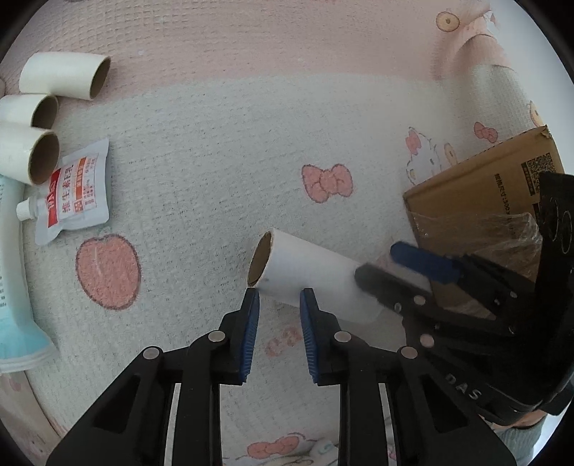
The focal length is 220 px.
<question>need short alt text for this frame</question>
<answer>Black gripper at a white roll on patterned cloth</answer>
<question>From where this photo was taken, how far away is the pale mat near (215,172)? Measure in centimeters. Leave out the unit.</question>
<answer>15.9</answer>
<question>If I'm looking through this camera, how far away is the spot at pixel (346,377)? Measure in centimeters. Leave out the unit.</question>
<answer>6.1</answer>
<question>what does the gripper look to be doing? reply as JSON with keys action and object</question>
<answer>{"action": "grasping or about to grasp", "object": "white cardboard-cored roll"}</answer>
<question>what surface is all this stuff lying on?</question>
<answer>It's a pale, wrinkled cloth printed with pink bows and hearts.</answer>
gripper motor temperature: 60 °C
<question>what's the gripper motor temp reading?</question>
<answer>The gripper motor is reading 60 °C.</answer>
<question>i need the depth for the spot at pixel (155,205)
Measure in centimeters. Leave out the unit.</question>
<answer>14.0</answer>
